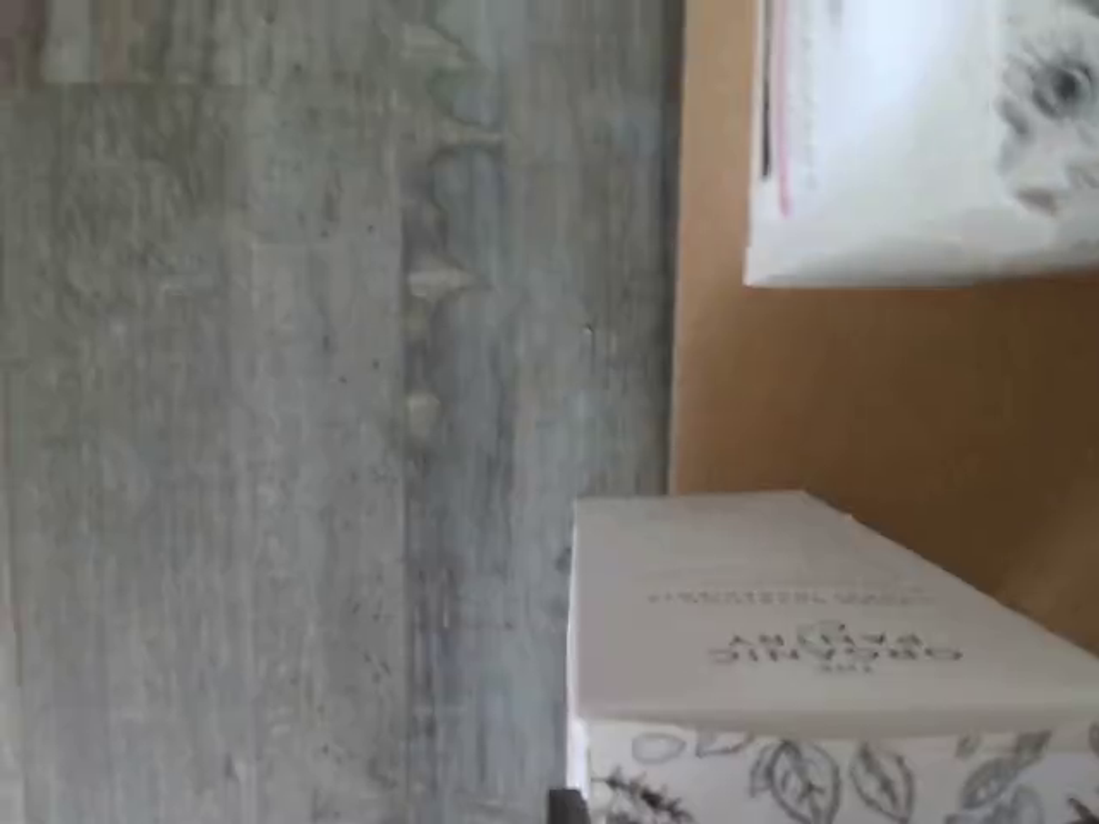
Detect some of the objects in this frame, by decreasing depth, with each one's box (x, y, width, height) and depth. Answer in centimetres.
brown cardboard box: [673, 0, 426, 651]; 31.0 cm
white package: [747, 0, 352, 287]; 16.3 cm

